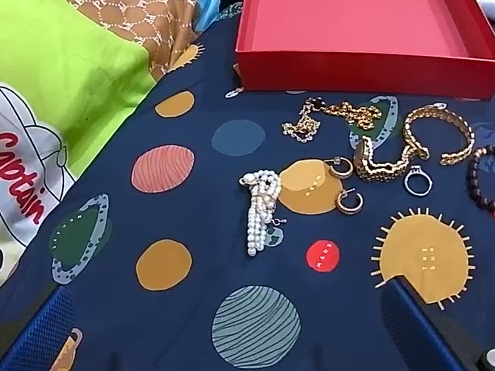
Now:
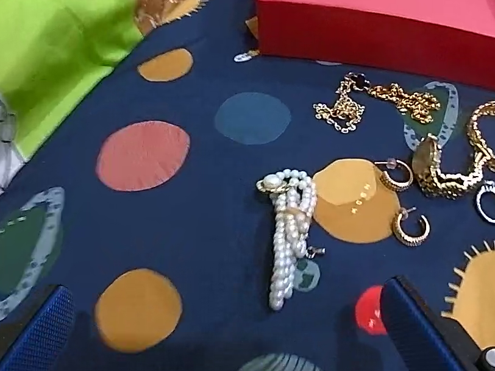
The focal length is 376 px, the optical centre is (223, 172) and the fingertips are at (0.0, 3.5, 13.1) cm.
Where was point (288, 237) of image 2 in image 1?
[258, 211]
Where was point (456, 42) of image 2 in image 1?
[396, 64]
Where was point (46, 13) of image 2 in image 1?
[85, 71]
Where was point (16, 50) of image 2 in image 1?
[67, 99]
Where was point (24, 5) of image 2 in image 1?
[69, 66]
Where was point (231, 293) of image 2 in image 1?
[224, 251]
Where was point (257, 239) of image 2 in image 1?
[241, 216]
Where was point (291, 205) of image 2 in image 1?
[260, 191]
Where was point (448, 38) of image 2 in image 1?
[389, 62]
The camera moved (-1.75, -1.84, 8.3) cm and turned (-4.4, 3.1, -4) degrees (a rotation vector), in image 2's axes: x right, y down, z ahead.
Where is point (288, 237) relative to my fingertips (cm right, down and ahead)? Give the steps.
In image 1: (258, 211)
Lens distortion: small
Corrected for the turn = (258, 211) rotated by (4.4, -3.1, 4) degrees = (236, 184)
Parallax in y = 184 - 237 = -53 px
Pixels from centre = 184 - 172 = 12 px
Depth = (focal length * move down - pixels from centre * move ahead) / parallax = (376 * (-1.84) - 12 * 8.3) / (-53) = (-691.84 - 99.6) / (-53) = -791.44 / (-53) = 14.9 cm
Right of the camera = (x - centre x) * depth / focal length = (288 - 223) * 14.9 / 376 = 2.6 cm
Down from the camera = (y - centre y) * depth / focal length = (237 - 172) * 14.9 / 376 = 2.6 cm
Offset = (right, down, depth) - fingertips = (2.6, 2.6, 14.9) - (0.0, 3.5, 13.1) = (2.6, -0.9, 1.8) cm
Would the fingertips close on that exact spot? no
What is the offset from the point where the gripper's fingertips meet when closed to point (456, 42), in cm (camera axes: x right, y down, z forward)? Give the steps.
In image 1: (396, 64)
Lens distortion: too large to triangulate
Estimated depth ~ 18.9 cm
Right of the camera ~ 14.3 cm
Down from the camera ~ -7.9 cm
Offset = (right, down, depth) - fingertips = (14.3, -7.9, 18.9) - (0.0, 3.5, 13.1) = (14.3, -11.4, 5.8) cm
Would the fingertips close on that exact spot? no
